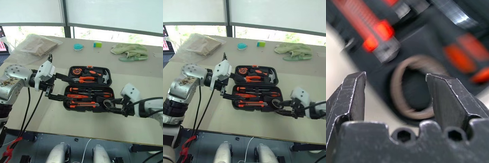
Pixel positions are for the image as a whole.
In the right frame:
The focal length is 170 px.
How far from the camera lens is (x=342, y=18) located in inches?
6.72

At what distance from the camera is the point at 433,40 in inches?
6.63

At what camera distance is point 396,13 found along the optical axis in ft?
0.585

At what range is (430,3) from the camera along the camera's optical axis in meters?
0.182

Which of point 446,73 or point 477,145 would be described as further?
point 446,73

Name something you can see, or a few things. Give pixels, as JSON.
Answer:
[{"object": "greyish ring", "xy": [415, 93]}]

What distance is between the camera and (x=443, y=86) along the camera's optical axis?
3.43 inches

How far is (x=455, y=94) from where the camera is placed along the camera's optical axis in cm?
7.6

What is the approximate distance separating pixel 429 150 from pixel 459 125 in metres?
0.025

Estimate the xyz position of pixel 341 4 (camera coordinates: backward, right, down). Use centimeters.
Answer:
(-17.8, -7.2, -8.5)

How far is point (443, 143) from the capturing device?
0.180 ft

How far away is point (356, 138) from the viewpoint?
54 millimetres

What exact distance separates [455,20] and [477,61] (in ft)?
0.160

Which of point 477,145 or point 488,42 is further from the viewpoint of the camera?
point 488,42

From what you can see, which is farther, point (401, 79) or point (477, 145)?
point (401, 79)

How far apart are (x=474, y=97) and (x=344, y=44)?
0.439 feet

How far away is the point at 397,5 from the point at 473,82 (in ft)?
0.354

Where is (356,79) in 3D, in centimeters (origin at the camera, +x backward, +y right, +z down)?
(-8.2, -2.5, -0.1)
